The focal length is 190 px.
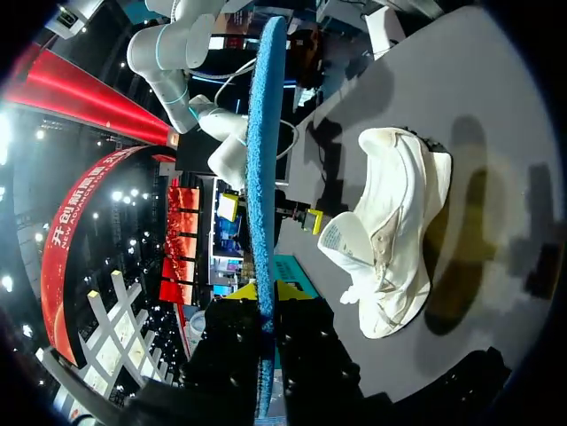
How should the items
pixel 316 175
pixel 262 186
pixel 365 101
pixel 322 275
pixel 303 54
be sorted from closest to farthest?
pixel 262 186 < pixel 365 101 < pixel 322 275 < pixel 316 175 < pixel 303 54

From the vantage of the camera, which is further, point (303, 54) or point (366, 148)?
point (303, 54)

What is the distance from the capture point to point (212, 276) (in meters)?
6.68

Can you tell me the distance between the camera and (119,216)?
4153 mm

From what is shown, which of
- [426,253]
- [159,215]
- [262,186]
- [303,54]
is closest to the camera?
[262,186]

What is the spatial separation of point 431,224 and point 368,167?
0.12m

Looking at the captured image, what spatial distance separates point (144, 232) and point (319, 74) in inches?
277.66

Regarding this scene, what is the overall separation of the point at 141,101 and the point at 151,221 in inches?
171.87

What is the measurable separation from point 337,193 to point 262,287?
0.44 metres

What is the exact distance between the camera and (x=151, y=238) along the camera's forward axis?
599.7 cm

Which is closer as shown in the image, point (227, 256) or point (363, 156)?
point (363, 156)

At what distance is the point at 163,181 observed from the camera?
6.25 metres

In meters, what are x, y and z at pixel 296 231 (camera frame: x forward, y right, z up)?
(0.791, 0.082, -0.080)

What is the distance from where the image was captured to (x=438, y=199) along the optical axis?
0.17 m

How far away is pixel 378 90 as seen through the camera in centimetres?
28.5

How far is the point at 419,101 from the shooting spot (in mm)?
189

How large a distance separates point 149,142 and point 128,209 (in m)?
2.19

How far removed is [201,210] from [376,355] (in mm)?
7208

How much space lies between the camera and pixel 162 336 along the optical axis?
5.22 metres

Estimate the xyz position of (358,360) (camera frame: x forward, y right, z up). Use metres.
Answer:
(0.263, 0.165, -0.300)

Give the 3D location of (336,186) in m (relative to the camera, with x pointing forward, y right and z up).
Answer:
(0.477, 0.157, 0.067)

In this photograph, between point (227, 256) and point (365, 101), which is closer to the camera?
point (365, 101)

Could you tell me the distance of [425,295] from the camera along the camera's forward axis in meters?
0.17
